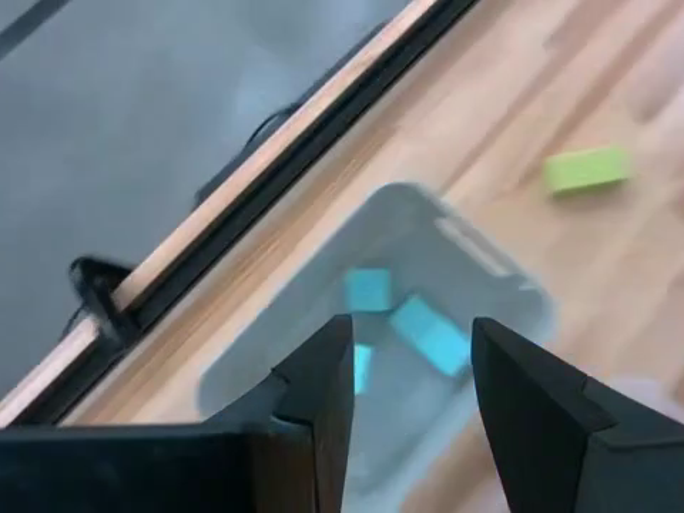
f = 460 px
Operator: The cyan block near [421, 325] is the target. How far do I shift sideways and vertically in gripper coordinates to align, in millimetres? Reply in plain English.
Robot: The alignment correction needed for the cyan block near [421, 325] in the gripper's frame is 15mm to the right and 105mm down.
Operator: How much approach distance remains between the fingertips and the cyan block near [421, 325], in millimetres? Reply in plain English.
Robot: Along the tool axis, the cyan block near [421, 325] sits beyond the tool tip by 206mm.
